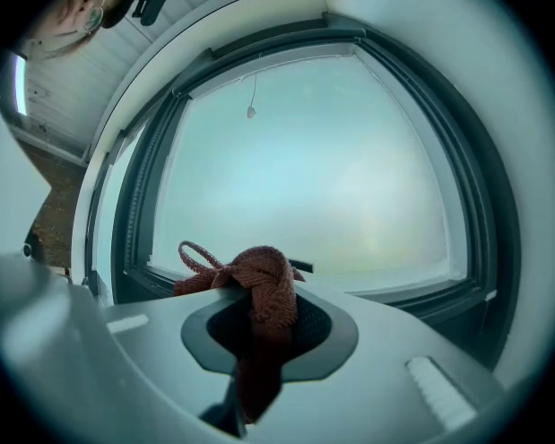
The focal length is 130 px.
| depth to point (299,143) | 26 cm |
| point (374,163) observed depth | 21 cm |
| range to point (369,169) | 21 cm |
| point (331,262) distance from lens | 21 cm |
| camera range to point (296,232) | 23 cm |
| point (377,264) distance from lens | 19 cm |
